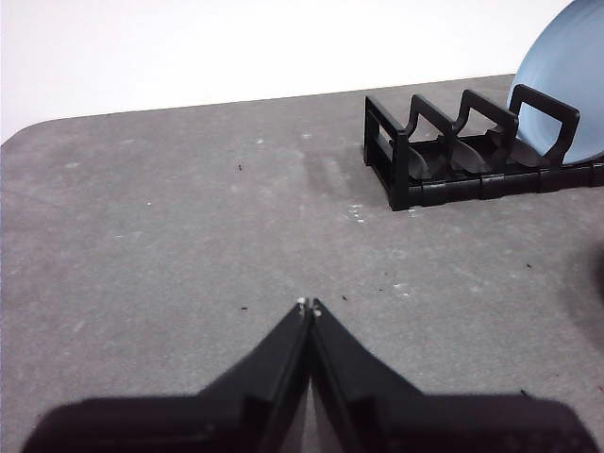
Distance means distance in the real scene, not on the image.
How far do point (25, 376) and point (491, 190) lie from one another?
39.7 cm

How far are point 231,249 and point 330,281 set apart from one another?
9.4 centimetres

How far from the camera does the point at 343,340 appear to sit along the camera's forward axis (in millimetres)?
102

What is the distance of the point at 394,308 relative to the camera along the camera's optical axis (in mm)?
297

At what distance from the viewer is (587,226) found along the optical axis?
0.368 meters

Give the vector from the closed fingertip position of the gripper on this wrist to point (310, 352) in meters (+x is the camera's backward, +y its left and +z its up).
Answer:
(0.020, 0.000, -0.006)

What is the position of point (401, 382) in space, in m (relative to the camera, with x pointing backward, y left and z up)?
(-0.083, -0.018, -0.030)

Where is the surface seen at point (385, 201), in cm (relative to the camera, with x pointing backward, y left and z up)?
(-41.9, -7.5, 2.5)

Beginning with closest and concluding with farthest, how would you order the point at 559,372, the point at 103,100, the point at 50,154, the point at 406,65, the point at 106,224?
the point at 559,372, the point at 106,224, the point at 50,154, the point at 103,100, the point at 406,65

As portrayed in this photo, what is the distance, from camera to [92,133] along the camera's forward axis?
2.036ft

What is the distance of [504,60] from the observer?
77.8 cm

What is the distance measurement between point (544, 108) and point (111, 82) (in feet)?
2.021

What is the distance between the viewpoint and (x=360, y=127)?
591 millimetres

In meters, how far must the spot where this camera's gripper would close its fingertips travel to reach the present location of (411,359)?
0.152

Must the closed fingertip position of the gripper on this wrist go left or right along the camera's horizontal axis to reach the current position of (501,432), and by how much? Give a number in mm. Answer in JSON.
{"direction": "right", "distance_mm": 23}

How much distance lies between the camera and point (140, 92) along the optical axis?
0.703m

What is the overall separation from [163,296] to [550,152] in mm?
375

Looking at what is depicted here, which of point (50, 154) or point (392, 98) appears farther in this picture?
point (392, 98)

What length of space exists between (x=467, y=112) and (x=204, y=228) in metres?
0.302

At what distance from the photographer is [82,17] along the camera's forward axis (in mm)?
635

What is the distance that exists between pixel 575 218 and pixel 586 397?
7.65 inches

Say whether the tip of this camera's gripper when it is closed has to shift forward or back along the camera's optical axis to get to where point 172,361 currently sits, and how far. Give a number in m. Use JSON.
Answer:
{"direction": "forward", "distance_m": 0.134}

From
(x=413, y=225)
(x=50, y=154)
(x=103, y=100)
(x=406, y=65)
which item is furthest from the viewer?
(x=406, y=65)

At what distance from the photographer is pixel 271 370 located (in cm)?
8.7

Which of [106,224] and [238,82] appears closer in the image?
[106,224]

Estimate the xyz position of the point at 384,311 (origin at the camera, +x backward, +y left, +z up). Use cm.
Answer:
(-29.4, -5.2, -5.8)
